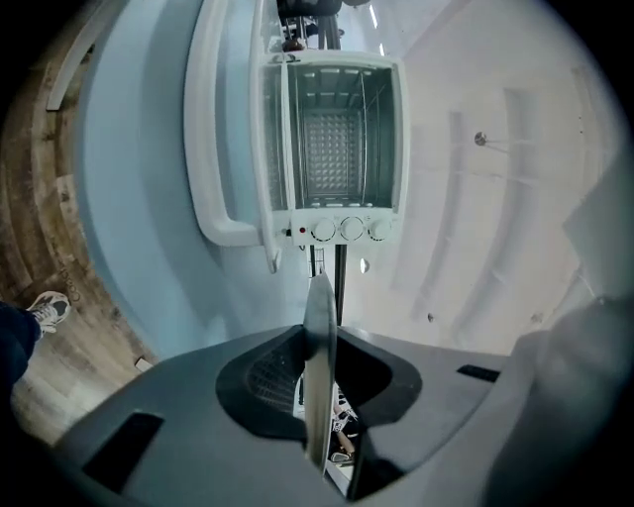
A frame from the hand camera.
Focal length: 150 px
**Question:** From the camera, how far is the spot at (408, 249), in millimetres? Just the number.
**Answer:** 4055

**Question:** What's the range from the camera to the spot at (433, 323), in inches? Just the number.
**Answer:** 115.9

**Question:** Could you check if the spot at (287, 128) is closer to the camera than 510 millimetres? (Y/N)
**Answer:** Y

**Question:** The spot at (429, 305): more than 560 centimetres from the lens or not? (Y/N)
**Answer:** N

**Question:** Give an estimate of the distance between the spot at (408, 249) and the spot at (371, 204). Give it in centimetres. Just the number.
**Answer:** 456.7

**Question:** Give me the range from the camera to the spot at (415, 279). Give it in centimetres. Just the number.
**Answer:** 375.3

